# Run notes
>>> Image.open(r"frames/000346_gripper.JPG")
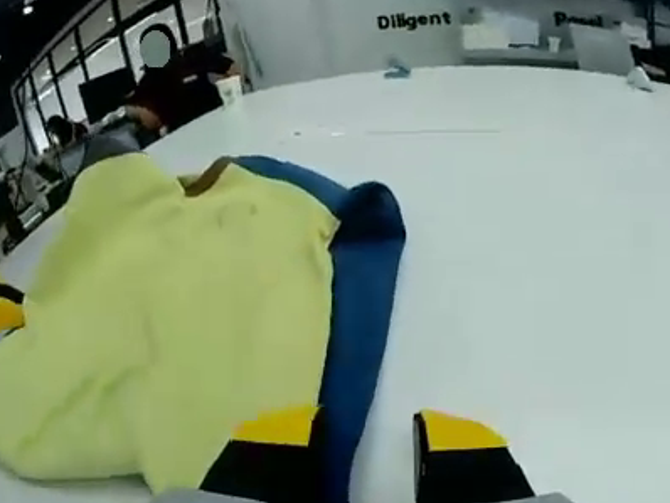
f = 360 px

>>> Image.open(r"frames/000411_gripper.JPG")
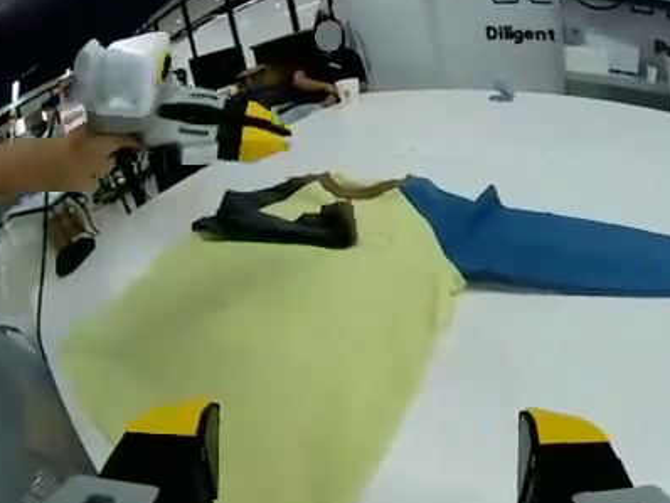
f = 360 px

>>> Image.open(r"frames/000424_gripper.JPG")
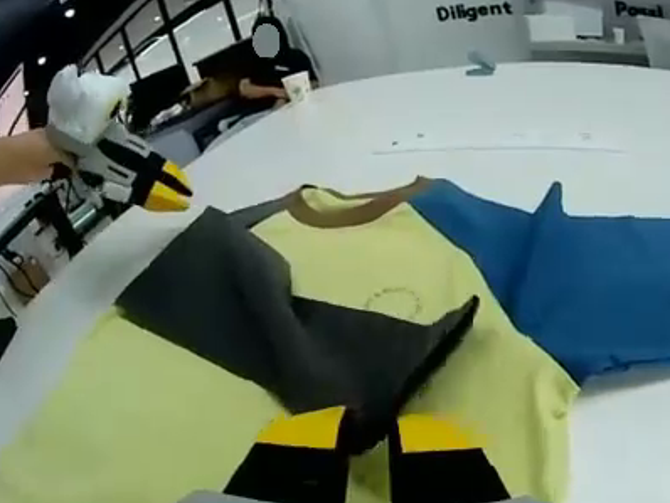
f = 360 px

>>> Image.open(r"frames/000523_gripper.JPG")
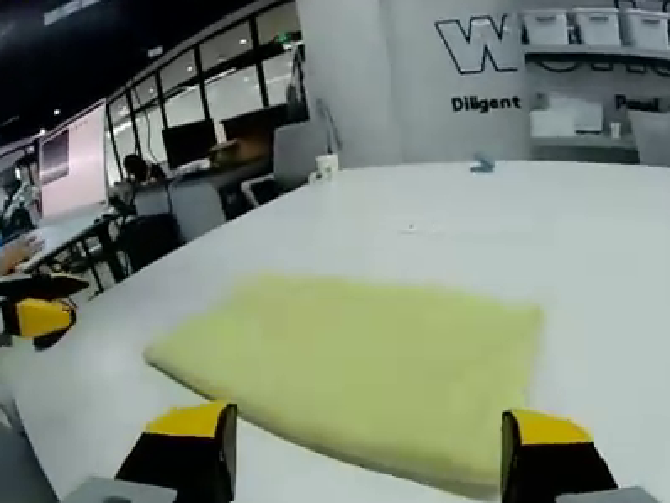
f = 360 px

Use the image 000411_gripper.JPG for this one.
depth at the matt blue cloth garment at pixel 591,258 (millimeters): 261
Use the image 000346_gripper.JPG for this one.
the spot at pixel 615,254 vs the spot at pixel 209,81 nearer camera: spot at pixel 615,254
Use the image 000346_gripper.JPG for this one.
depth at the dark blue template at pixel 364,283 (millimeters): 196
